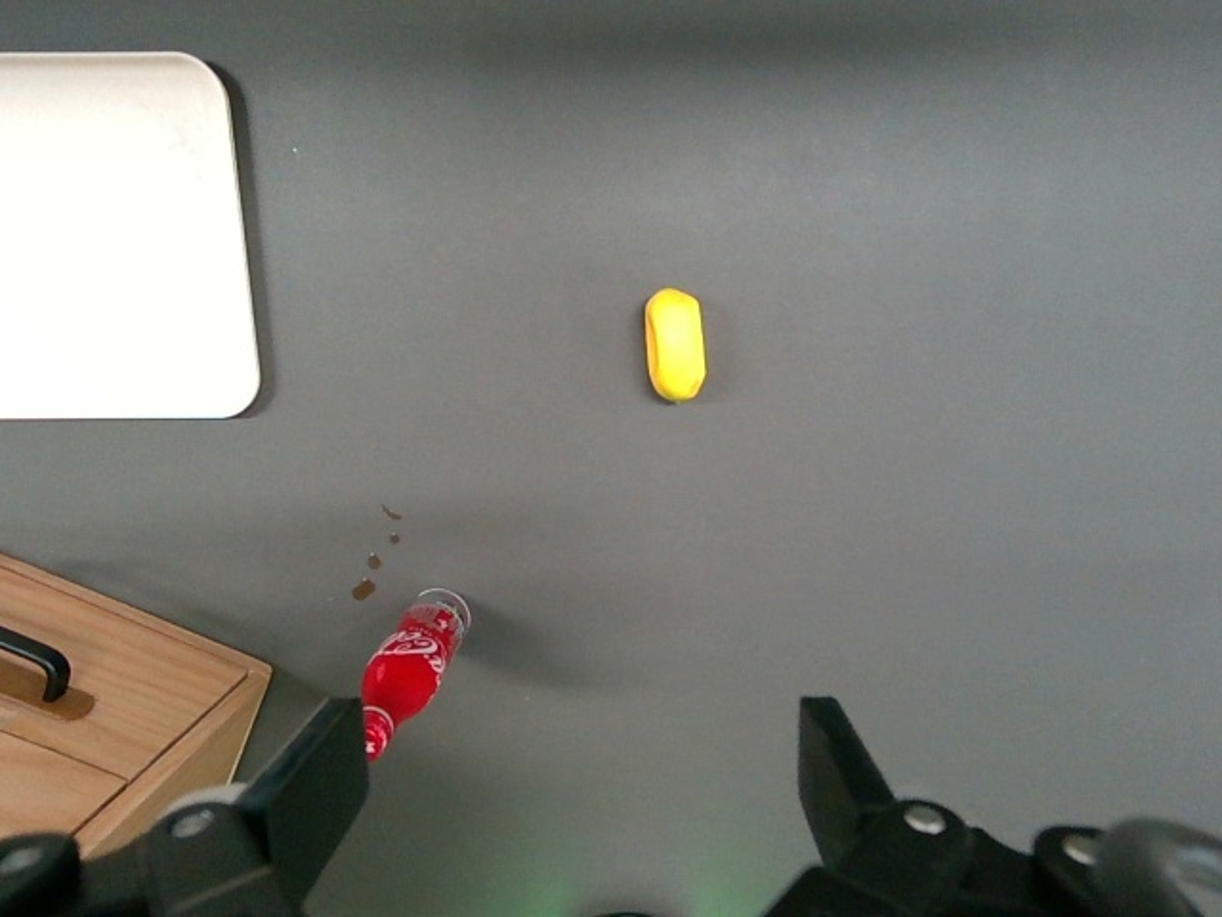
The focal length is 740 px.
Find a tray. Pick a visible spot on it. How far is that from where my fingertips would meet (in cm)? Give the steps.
Where the fingertips would meet: pixel (574, 712), depth ~ 15.5 cm
Tray: pixel (115, 232), depth ~ 56.2 cm
Ahead = object depth - fingertip depth = 56.2 - 15.5 = 40.7 cm
Right of the fingertips ~ -37.9 cm
Down from the fingertips ~ -22.9 cm
Distance = sqrt(ahead**2 + right**2 + down**2) = sqrt(40.7**2 + (-37.9)**2 + (-22.9)**2) = 60.1 cm
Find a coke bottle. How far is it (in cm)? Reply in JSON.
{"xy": [411, 669], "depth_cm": 51.0}
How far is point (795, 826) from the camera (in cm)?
67.5
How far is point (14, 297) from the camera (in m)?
0.573
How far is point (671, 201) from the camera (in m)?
0.555
